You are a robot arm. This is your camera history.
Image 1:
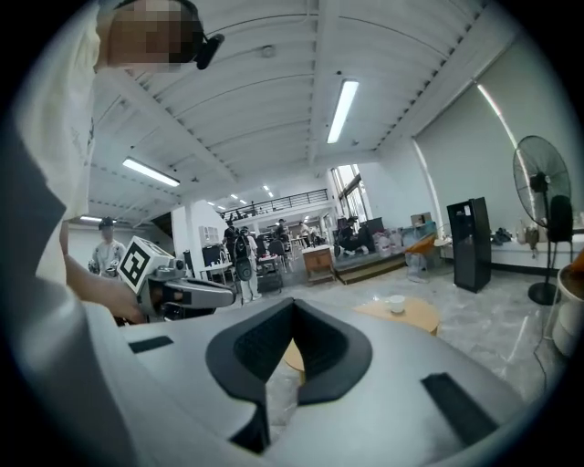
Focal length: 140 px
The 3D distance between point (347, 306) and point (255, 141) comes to 3.13 metres.
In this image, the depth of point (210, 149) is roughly 2.03 metres.
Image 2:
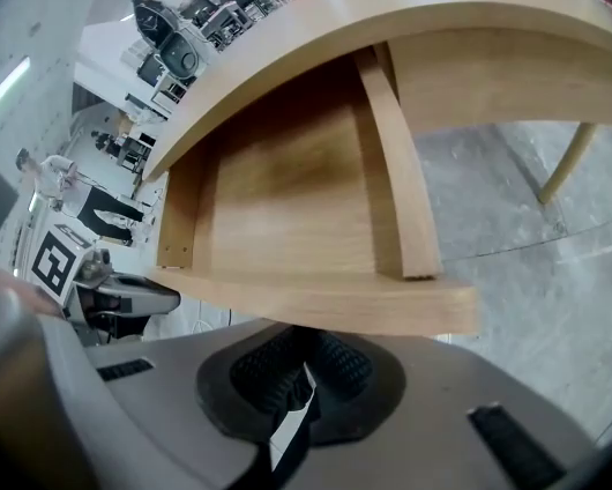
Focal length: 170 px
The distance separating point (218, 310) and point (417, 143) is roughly 1.08 metres.
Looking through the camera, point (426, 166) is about 0.43 metres away.
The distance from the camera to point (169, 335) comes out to 1.02 metres.
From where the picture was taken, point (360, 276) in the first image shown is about 2.49 metres away.
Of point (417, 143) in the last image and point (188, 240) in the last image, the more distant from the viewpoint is point (417, 143) in the last image.
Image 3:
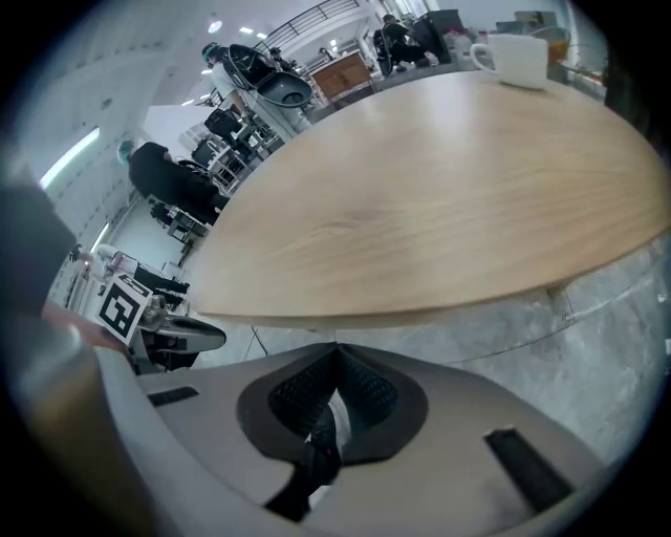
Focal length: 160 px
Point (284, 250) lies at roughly 0.12 metres from the camera.
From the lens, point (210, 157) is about 2.21 metres away.
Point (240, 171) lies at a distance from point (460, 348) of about 3.85 metres.
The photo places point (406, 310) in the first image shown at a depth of 0.69 metres.
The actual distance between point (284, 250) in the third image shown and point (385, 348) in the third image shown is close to 0.49 metres.
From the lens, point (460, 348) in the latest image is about 0.34 metres away.
